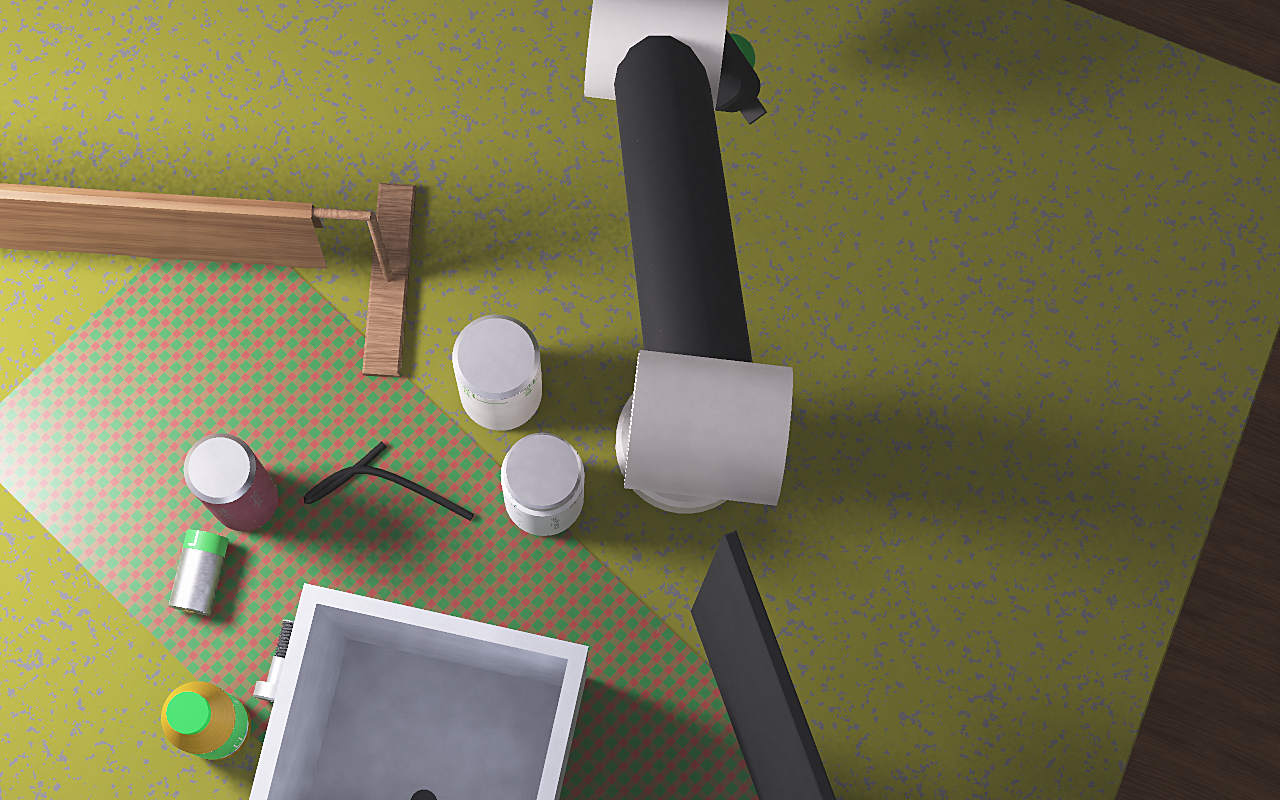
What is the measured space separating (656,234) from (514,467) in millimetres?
311

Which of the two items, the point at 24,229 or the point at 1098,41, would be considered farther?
the point at 1098,41

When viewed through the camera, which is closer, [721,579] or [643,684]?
[721,579]

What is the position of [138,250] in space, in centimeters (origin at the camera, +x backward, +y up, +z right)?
(-170.3, 11.6, -38.8)

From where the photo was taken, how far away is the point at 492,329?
1.658 metres

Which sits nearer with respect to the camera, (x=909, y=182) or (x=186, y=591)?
(x=186, y=591)

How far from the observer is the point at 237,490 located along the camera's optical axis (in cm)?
161.2

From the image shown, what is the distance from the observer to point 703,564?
1747 millimetres

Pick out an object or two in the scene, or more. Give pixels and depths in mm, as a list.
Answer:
- jar (543, 484): 1635 mm

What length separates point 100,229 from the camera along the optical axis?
5.448ft

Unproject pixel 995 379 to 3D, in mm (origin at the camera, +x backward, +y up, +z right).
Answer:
(-1788, 17, 288)

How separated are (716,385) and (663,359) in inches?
1.47

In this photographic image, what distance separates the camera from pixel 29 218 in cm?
164.5

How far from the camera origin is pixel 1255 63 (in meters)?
2.717

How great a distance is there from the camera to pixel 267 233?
1.648 metres

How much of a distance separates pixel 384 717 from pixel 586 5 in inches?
24.14

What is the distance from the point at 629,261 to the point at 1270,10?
127.8 cm

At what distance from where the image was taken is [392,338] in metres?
1.766
